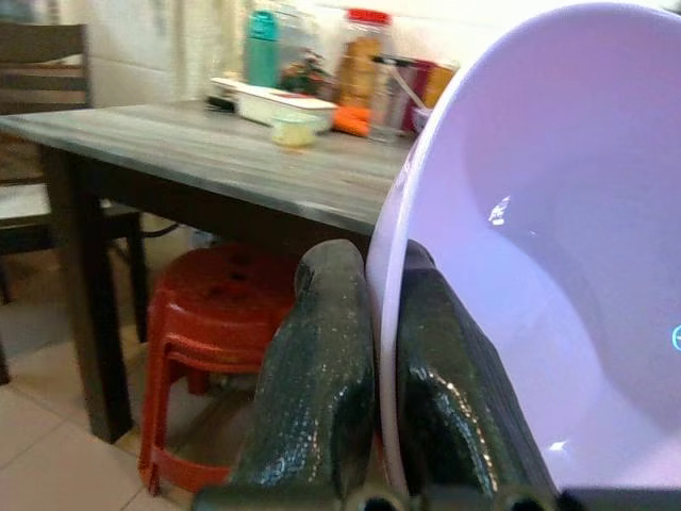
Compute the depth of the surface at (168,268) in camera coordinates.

83.5 cm

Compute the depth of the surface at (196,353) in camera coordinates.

74.8 cm

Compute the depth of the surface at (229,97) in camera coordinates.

93.7 cm

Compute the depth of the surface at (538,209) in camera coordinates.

12.9 cm

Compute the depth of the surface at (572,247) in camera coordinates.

13.4 cm

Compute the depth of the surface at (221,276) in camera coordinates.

83.4 cm

